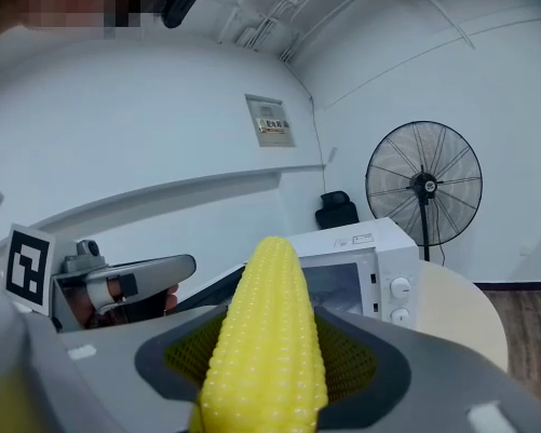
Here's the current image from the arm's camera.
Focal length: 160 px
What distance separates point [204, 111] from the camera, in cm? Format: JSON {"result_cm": 110}
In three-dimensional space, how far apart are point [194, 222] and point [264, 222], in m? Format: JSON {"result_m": 0.57}
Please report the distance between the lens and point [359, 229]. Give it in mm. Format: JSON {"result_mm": 455}
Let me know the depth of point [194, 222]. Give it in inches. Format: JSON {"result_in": 44}
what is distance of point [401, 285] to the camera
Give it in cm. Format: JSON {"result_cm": 24}
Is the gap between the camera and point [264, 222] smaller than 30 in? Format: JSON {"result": false}
